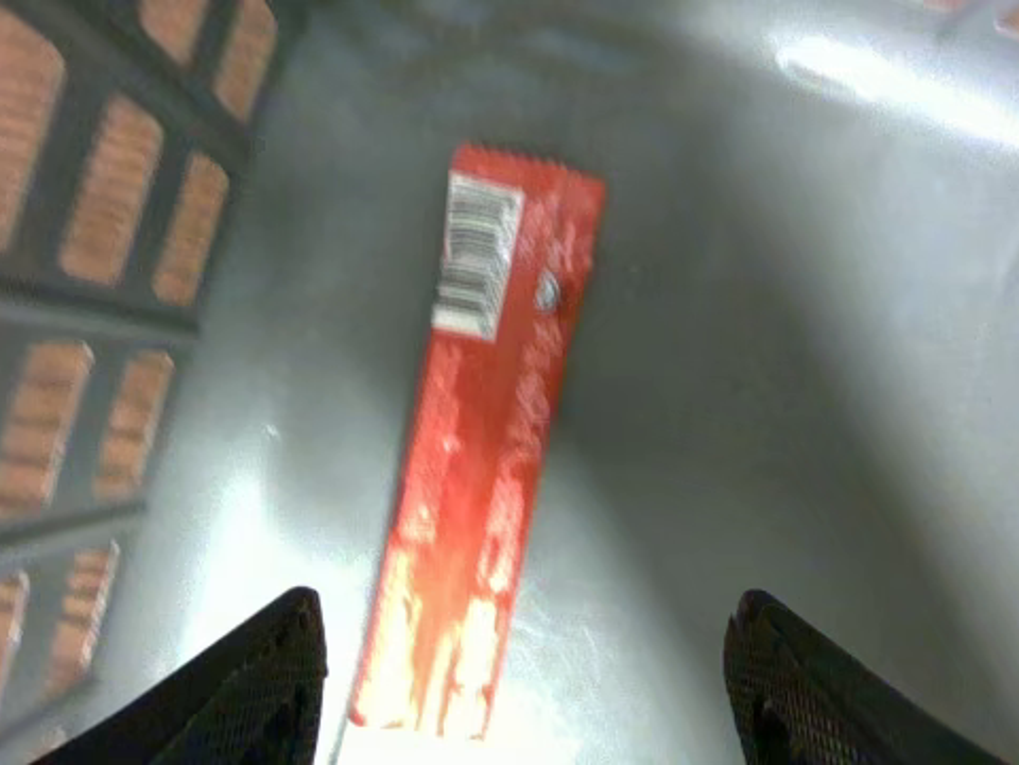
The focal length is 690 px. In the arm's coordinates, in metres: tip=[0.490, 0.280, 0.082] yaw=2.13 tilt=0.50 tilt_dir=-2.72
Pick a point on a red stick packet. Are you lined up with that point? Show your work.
Red stick packet: at (527, 205)
Where the gripper would land: (497, 548)
Offset right in the image ≈ 0.005 m
Offset up in the image ≈ 0.075 m
Image right, in the arm's axes = (cos(yaw), sin(yaw)) = (cos(2.13), sin(2.13)) = (-0.531, 0.848)
Image up, in the arm's axes = (-sin(yaw), cos(yaw)) = (-0.848, -0.531)
Move = offset right × image right + offset up × image up = 0.005 × (-0.531, 0.848) + 0.075 × (-0.848, -0.531) = (-0.066, -0.036) m
New position = tip + move = (0.490, 0.280) + (-0.066, -0.036) = (0.424, 0.244) m
Distance to move = √((-0.066)² + (-0.036)²) = 0.075 m
Lined up (within 0.02 m)? 0.075 ≥ 0.02, so no
